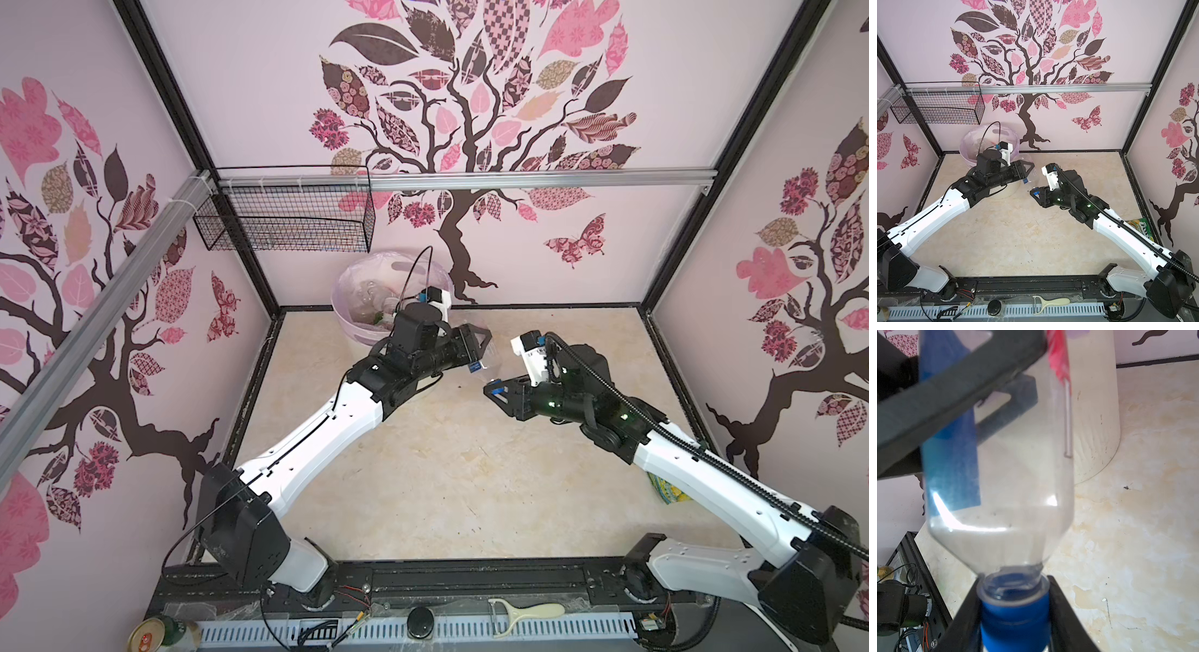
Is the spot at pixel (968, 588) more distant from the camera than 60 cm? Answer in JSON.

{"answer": false}

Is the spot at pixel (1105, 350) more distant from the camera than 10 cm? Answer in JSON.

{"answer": true}

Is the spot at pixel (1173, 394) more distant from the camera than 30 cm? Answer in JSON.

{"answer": true}

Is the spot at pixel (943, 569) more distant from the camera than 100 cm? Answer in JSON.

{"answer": false}

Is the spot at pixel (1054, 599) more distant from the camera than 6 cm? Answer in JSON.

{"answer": true}

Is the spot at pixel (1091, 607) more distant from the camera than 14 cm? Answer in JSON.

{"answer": true}

